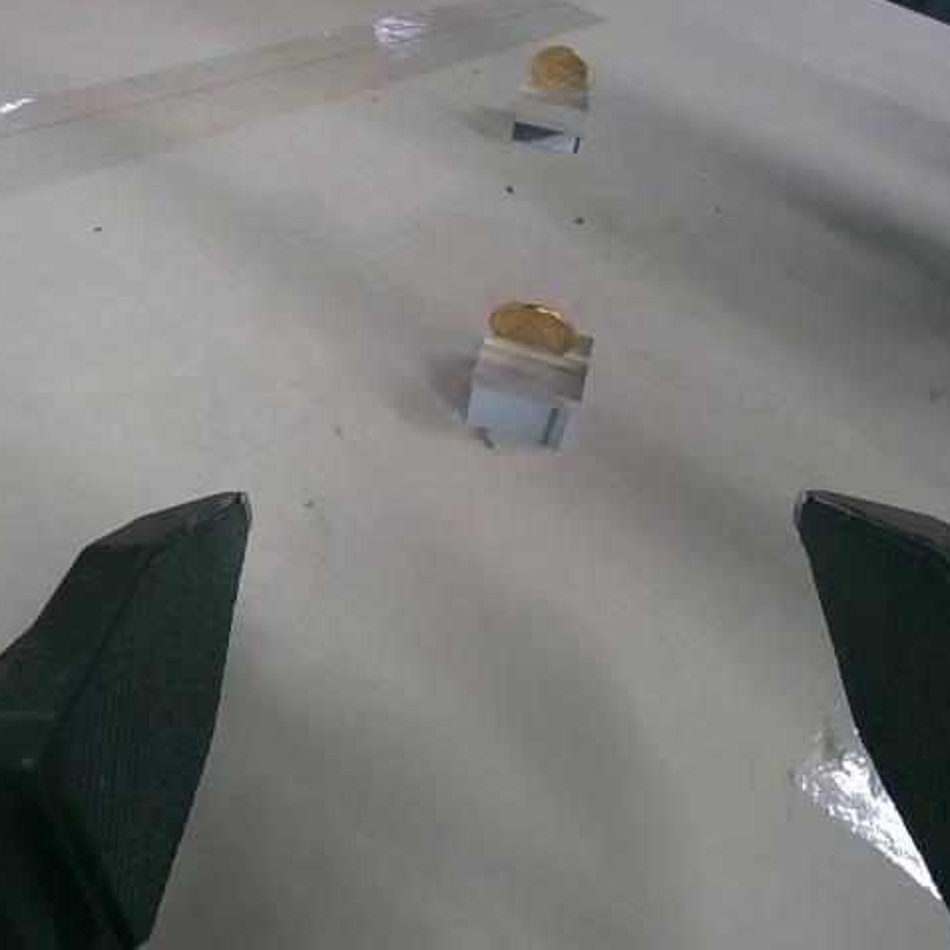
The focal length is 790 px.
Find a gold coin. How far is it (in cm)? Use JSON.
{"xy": [528, 323], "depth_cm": 20.8}
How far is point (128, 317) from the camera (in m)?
0.220
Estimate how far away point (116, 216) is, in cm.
25.4
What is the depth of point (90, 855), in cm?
6.0
